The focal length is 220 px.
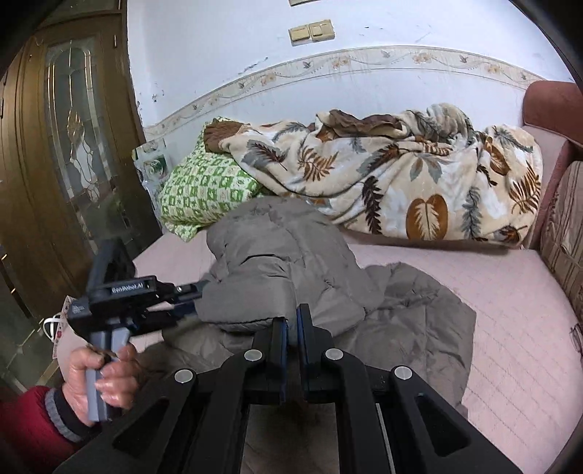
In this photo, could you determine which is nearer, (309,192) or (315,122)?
(309,192)

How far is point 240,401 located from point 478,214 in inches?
21.87

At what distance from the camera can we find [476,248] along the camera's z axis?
16.65 inches

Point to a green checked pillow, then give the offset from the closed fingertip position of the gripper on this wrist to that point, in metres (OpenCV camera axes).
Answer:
(204, 190), offset (-0.253, -0.217, 0.503)

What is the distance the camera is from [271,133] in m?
0.688

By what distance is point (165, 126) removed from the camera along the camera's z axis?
975mm

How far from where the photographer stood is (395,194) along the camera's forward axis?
47.8cm

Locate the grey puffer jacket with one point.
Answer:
(277, 255)

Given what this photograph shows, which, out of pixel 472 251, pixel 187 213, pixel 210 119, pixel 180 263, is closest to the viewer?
pixel 472 251

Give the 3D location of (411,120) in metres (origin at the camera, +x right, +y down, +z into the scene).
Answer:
(0.355, -0.370, 0.496)

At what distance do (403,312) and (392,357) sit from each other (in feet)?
0.303

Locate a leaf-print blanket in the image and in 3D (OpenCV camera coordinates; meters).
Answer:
(401, 171), at (0.275, -0.189, 0.471)

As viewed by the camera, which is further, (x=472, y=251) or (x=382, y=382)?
(x=472, y=251)

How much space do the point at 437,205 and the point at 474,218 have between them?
3.90 inches

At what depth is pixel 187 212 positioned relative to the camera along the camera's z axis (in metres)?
0.706

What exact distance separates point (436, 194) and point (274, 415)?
0.525 m

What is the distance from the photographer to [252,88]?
0.733m

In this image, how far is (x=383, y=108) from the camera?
603 millimetres

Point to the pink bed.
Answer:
(492,303)

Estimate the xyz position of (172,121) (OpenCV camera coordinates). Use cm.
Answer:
(-61.5, -68.5, 94.6)

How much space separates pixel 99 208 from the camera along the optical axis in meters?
0.815
